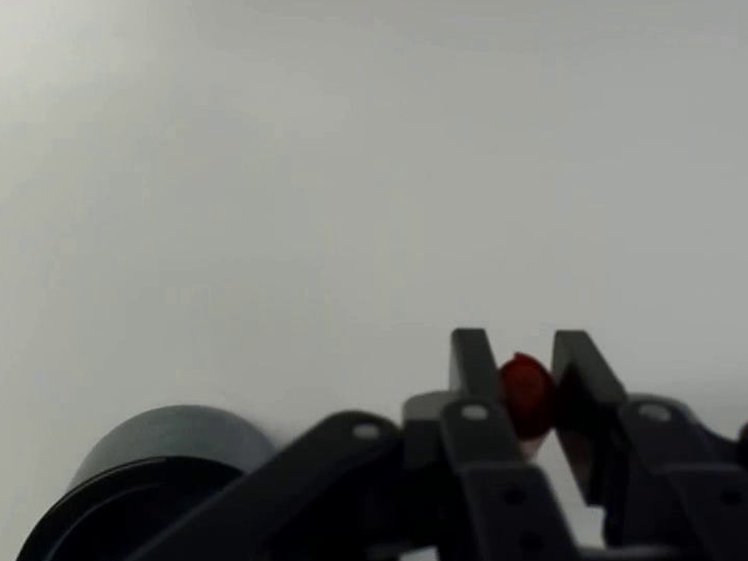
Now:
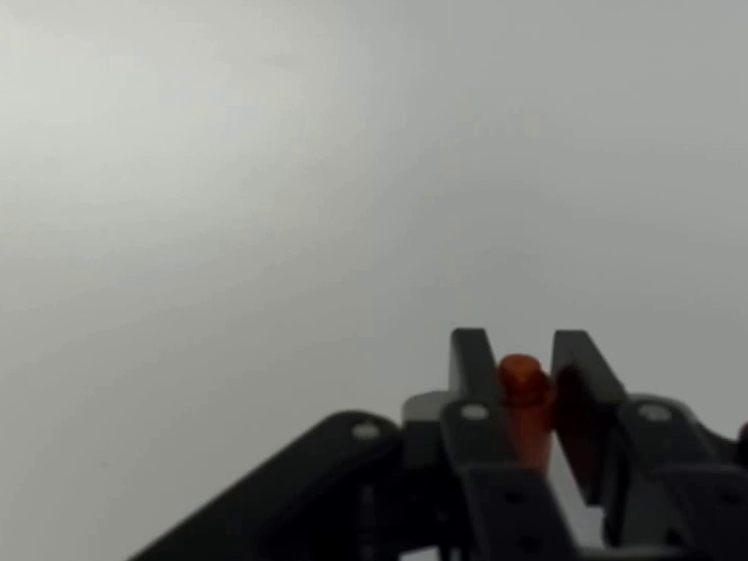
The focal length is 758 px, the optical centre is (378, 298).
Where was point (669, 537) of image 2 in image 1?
on the gripper
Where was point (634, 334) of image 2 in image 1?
[377, 100]
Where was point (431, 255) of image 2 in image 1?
[223, 78]
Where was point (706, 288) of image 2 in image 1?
[419, 57]
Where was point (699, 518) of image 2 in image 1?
on the gripper
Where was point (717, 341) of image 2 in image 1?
[433, 92]
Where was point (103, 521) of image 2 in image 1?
[55, 308]
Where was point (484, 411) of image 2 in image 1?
on the gripper
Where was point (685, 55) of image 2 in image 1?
out of view
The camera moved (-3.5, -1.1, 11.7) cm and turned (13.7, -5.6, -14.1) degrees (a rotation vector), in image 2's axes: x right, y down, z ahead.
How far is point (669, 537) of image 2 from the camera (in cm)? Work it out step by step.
Same point in image 1: it moves with the camera, so can't triangulate
Depth by eye ≈ 10.2 cm
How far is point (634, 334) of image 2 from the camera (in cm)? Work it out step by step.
Same point in image 1: (377, 100)
Lens distortion: small
Without the rotation = (377, 100) rotated by (-13.7, 5.6, 14.1) degrees = (475, 298)
Parallax in x = 475 − 634 = -159 px
Pixels from centre = 475 − 378 = 97 px
Depth = (focal length × move right − pixels from centre × move ahead) / parallax = (758 × (-3.5) − 97 × 11.7) / (-159) = (-2653 − 1134.9) / (-159) = -3787.9 / (-159) = 23.8 cm
